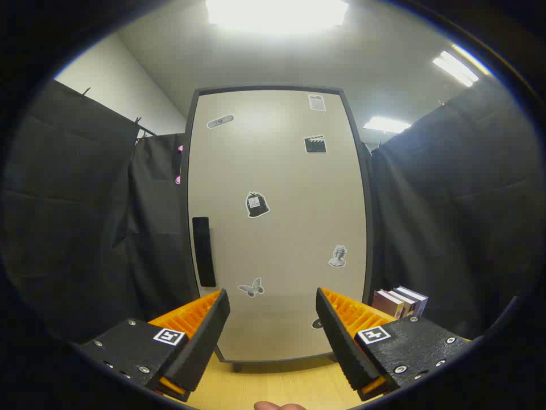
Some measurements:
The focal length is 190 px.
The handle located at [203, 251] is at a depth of 0.30 m.
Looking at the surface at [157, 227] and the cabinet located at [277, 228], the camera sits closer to the cabinet located at [277, 228].
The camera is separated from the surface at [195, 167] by 0.34 m.
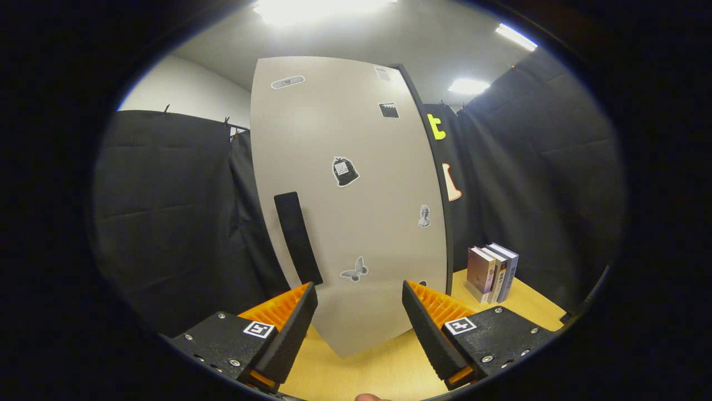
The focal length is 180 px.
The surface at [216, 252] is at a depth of 0.69 m.
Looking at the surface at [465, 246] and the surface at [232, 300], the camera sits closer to the surface at [232, 300].
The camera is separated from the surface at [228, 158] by 0.91 m.
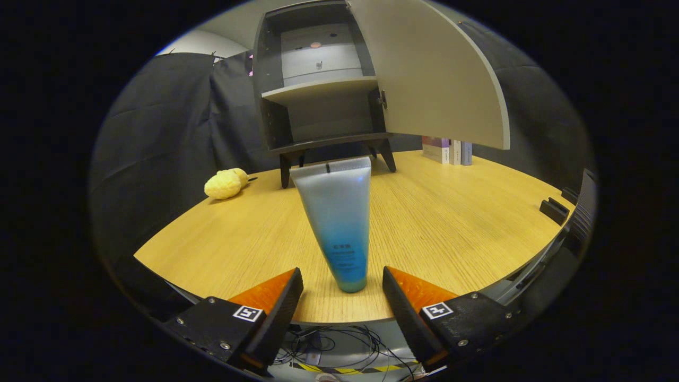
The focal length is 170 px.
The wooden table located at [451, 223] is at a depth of 0.22 m.
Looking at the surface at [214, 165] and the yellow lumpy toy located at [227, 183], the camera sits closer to the yellow lumpy toy located at [227, 183].
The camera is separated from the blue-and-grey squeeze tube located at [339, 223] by 0.10 m.
